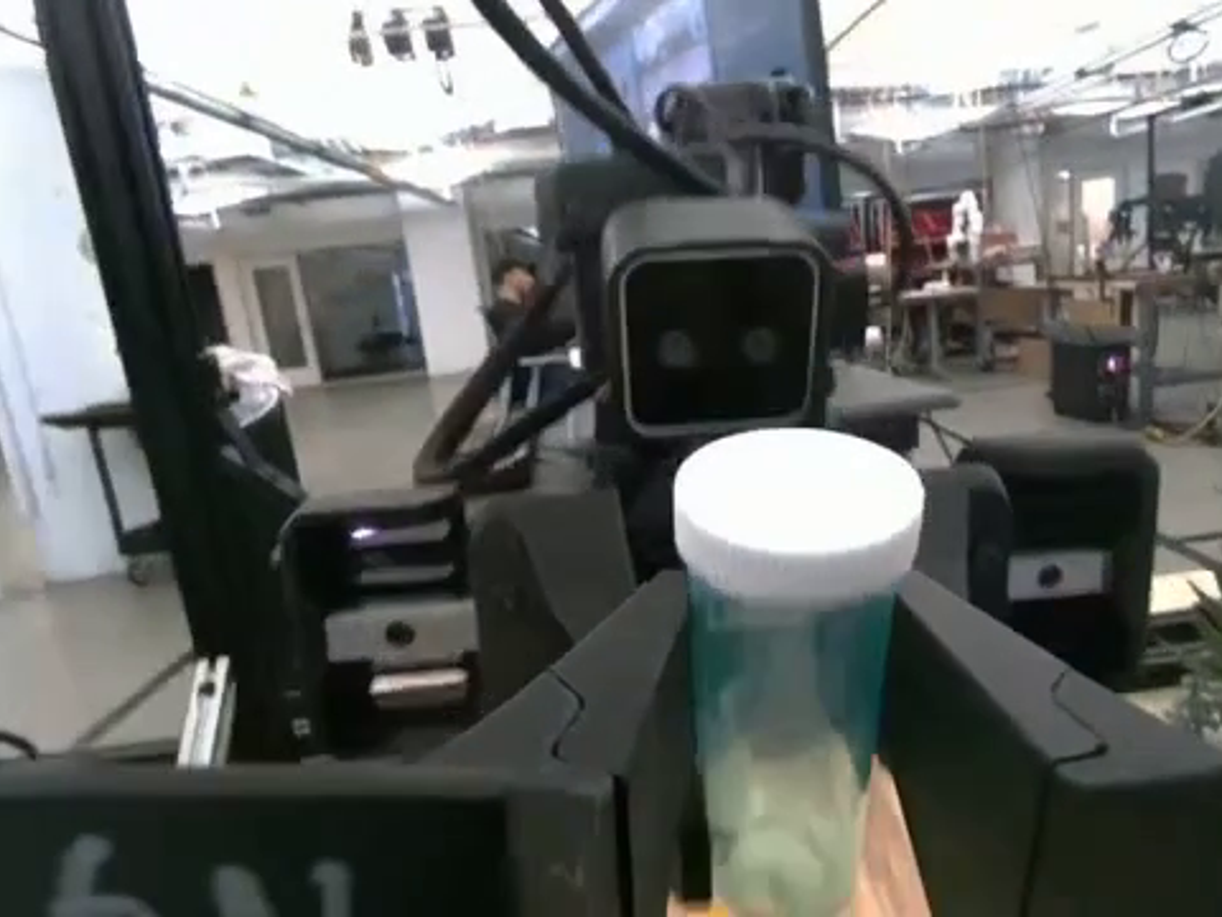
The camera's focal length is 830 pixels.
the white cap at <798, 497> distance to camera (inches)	3.6
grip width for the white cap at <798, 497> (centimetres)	2.6
